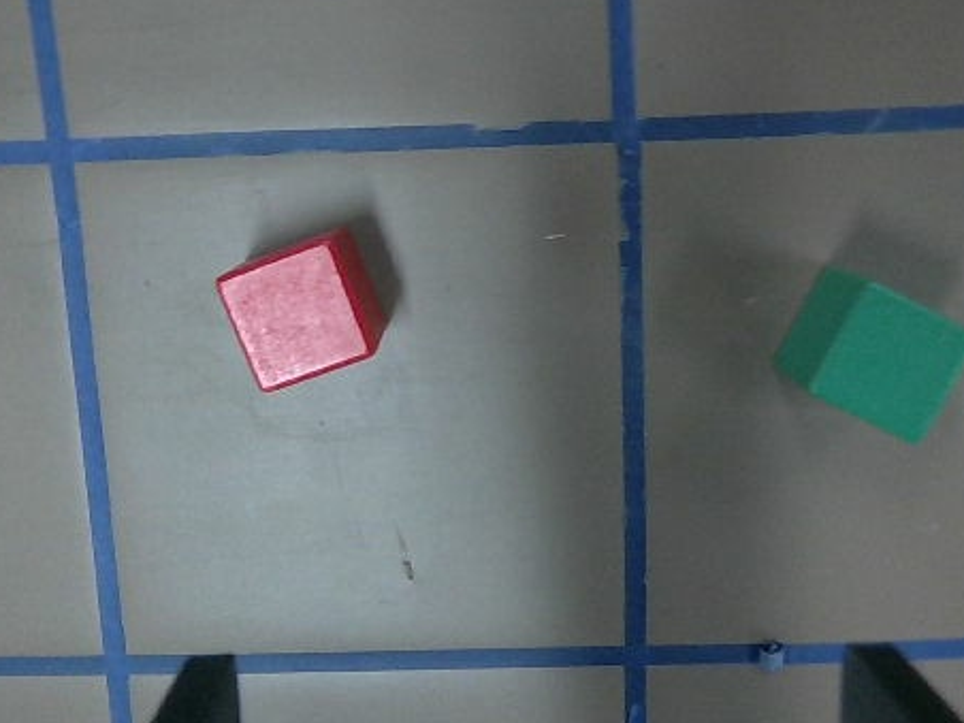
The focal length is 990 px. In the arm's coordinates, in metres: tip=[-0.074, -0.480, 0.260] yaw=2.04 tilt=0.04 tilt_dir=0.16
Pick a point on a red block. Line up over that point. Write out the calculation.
Red block: at (306, 312)
Where the gripper would land: (496, 355)
Gap right in the image ≈ -0.073 m
Gap up in the image ≈ 0.028 m
Image right, in the arm's axes = (cos(yaw), sin(yaw)) = (cos(2.04), sin(2.04)) = (-0.452, 0.892)
Image up, in the arm's axes = (-sin(yaw), cos(yaw)) = (-0.892, -0.452)
Move = gap right * image right + gap up * image up = -0.073 * (-0.452, 0.892) + 0.028 * (-0.892, -0.452) = (0.008, -0.078) m
New position = tip + move = (-0.074, -0.480) + (0.008, -0.078) = (-0.066, -0.558) m
Distance to move = sqrt(0.008^2 + (-0.078)^2) = 0.078 m
Lined up before the move (within 0.02 m)? 0.078 >= 0.02, so no
